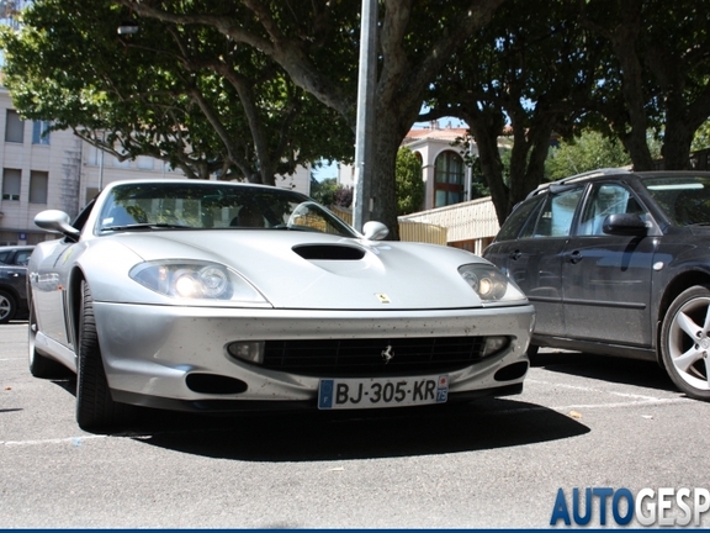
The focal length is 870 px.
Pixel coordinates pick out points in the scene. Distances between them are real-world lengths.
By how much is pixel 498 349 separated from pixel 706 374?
5.88 ft

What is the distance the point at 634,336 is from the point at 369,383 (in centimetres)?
275

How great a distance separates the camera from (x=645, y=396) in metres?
5.59

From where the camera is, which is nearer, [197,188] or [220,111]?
[197,188]

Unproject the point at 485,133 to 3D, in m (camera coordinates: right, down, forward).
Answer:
(2.99, -3.05, 19.98)

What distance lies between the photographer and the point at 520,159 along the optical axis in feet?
65.3

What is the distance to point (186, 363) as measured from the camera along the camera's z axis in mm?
3648

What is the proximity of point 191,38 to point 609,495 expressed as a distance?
2080 centimetres

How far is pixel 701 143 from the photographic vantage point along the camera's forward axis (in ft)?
128

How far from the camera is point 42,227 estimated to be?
5.45 metres

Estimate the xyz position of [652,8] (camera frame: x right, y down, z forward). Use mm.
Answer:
(6316, -5479, 18393)

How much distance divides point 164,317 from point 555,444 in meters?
1.87

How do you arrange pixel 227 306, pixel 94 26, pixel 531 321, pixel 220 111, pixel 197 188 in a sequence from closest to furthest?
pixel 227 306
pixel 531 321
pixel 197 188
pixel 94 26
pixel 220 111

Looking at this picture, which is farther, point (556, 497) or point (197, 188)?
point (197, 188)

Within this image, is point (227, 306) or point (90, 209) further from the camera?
point (90, 209)

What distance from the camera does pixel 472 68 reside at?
66.5ft

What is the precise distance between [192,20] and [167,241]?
1387 centimetres

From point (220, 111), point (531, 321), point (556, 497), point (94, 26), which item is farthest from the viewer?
point (220, 111)

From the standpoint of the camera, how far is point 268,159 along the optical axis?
2400 cm

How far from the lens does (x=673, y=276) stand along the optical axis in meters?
5.48

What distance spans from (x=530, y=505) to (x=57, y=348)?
10.7ft

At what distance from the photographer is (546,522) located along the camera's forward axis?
2.85m

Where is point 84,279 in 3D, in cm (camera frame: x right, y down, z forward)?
(-137, 7, 441)
